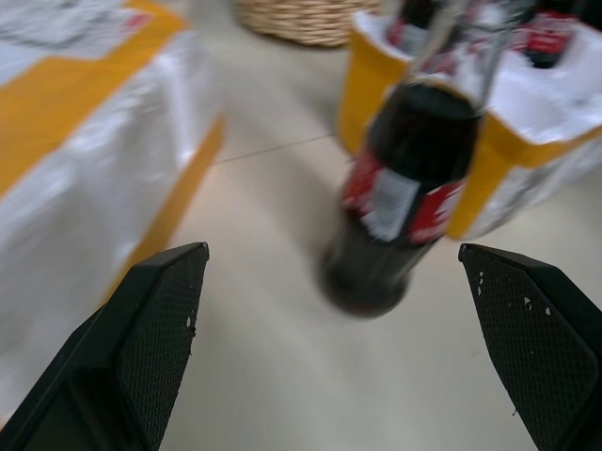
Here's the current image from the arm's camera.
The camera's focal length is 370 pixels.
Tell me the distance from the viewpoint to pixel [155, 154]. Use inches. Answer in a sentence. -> Measured from the camera, pixel [155, 154] is 7.9 in away.
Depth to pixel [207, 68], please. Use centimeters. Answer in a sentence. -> The camera is separated from pixel [207, 68] by 25.8 cm.
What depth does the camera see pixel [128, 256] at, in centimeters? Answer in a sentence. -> Looking through the camera, pixel [128, 256] is about 19.0 cm away.
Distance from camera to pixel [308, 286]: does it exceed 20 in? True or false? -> false
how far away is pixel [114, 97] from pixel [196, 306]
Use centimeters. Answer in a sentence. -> A string stretched from pixel [196, 306] to pixel [114, 97] would measure 12.8 cm.
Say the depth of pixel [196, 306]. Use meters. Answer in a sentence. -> The distance between the lens and pixel [196, 306] is 0.093 m.
